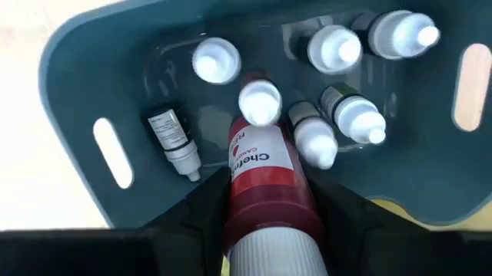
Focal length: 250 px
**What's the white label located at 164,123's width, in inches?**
approx. 0.5 inches

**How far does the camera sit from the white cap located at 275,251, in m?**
approx. 0.065 meters

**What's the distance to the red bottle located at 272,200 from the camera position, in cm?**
approx. 7.5 centimeters

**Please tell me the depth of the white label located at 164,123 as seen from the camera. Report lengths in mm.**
approx. 128 millimeters

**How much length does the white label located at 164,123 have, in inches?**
approx. 0.8 inches

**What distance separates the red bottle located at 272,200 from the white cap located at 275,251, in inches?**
approx. 0.6 inches

